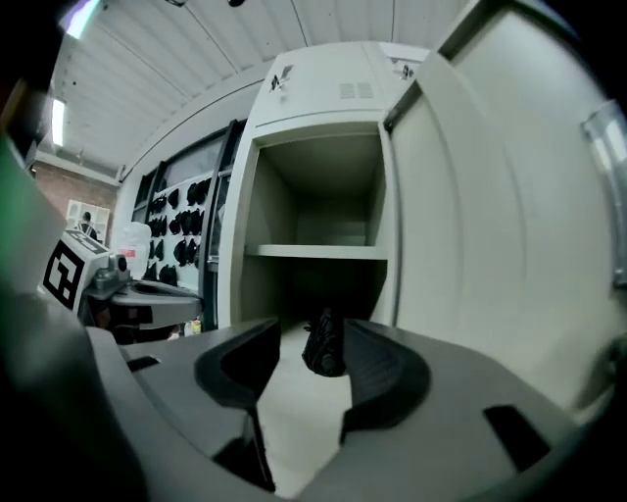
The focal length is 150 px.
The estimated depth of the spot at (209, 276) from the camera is 42 inches.
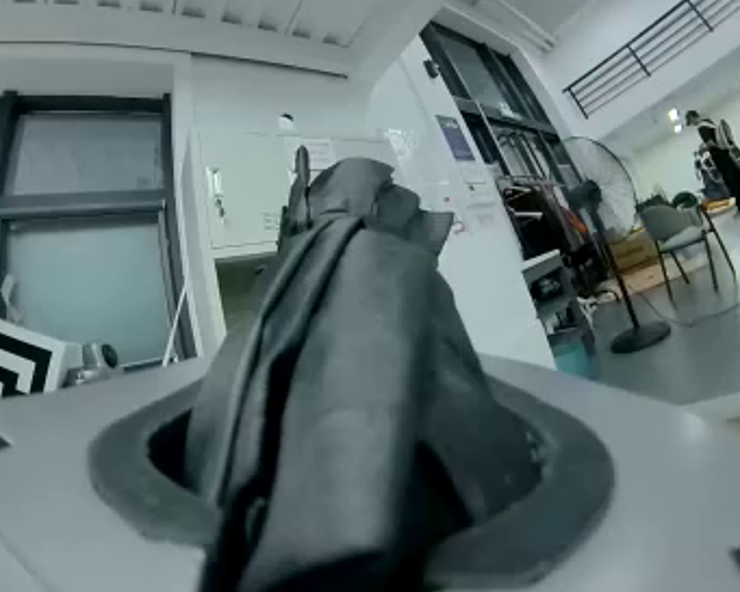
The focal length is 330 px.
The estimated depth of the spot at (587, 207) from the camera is 75 inches.
